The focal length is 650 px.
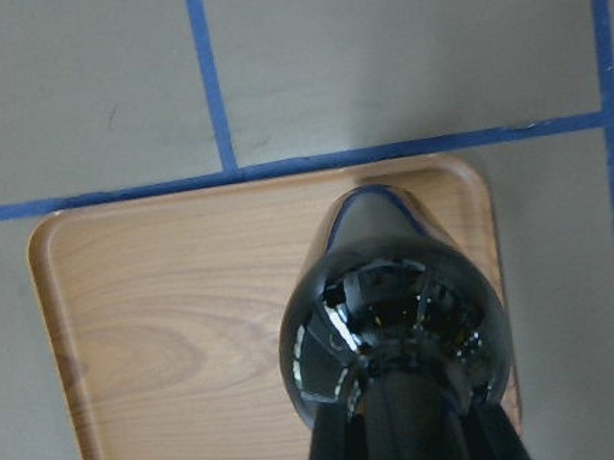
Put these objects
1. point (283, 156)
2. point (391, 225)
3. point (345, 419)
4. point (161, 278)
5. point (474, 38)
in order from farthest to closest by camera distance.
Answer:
point (161, 278) > point (283, 156) > point (474, 38) > point (391, 225) > point (345, 419)

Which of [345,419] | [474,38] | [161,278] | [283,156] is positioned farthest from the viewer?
[161,278]

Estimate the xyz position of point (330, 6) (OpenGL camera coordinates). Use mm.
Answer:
(14, 138, -399)

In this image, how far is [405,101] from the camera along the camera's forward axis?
0.405 meters

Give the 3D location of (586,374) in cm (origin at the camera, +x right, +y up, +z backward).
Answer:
(18.6, -9.7, -42.7)

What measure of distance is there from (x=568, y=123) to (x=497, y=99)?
46mm

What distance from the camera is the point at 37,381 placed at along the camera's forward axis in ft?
1.614

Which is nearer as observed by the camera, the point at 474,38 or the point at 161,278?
the point at 474,38

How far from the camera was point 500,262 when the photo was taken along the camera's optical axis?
1.370 ft

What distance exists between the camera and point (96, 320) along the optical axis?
1.545ft

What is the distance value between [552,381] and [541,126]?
171mm

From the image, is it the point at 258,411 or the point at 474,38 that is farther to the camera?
the point at 258,411

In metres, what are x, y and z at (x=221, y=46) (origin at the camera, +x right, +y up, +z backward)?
(-0.054, 0.116, -0.416)

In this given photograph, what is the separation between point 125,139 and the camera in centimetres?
44.0

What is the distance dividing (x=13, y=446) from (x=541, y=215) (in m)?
0.415

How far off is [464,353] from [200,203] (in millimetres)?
278

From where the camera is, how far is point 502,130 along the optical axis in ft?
1.310

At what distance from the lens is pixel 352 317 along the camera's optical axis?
0.196 meters

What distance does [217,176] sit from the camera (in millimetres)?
436

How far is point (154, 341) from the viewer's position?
1.537 ft

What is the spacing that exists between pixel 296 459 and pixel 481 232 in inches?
8.23

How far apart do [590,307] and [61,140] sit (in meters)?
0.366
